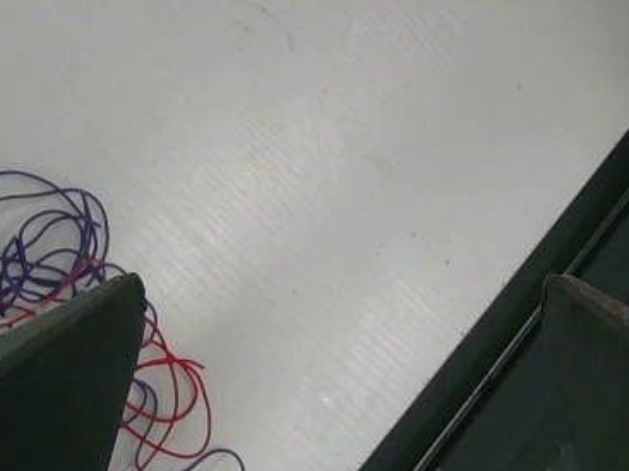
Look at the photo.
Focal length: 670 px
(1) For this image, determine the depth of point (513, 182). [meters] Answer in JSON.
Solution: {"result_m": 0.447}
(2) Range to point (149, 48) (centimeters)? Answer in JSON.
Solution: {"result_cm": 37.9}
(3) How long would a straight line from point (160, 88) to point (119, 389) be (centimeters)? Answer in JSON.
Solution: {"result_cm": 27.2}
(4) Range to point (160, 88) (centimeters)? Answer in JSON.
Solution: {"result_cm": 37.9}
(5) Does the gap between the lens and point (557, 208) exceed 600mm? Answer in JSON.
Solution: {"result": false}
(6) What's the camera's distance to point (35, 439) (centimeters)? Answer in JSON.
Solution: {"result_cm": 10.2}
